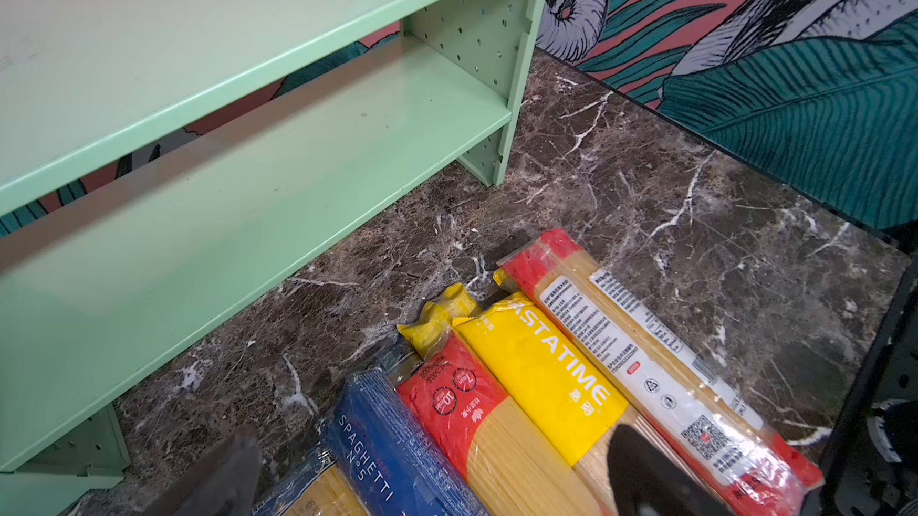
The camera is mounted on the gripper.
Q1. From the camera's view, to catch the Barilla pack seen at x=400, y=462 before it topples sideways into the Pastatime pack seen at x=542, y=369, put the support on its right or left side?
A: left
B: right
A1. B

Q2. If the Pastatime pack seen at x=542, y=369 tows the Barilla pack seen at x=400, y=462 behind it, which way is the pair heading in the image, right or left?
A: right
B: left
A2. A

